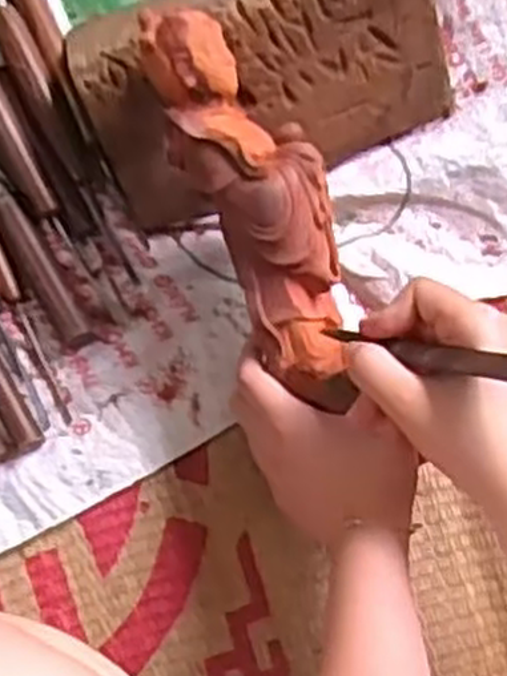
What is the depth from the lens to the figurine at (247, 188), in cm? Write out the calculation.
Edges: (169, 10), (346, 412)
Actual size across the view ≈ 23.1 cm
Apparent size = √((346 − 169)² + (412 − 10)²) = 439 px
Focal length ≈ 950 px
Distance from the camera = focal length × actual size ÷ apparent size = 950 × 23.1 ÷ 439 = 50.0 cm
